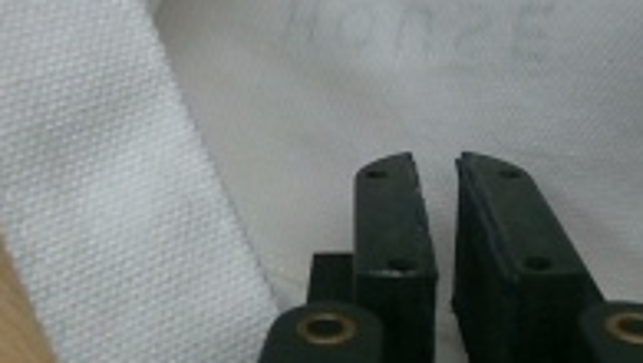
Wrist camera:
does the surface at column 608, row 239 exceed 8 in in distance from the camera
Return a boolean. false
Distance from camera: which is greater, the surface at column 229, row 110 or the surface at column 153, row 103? The surface at column 229, row 110 is the farther one.
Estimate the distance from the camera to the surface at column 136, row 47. Depth: 3.4 in.
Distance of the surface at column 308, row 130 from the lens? The depth is 5.1 in.
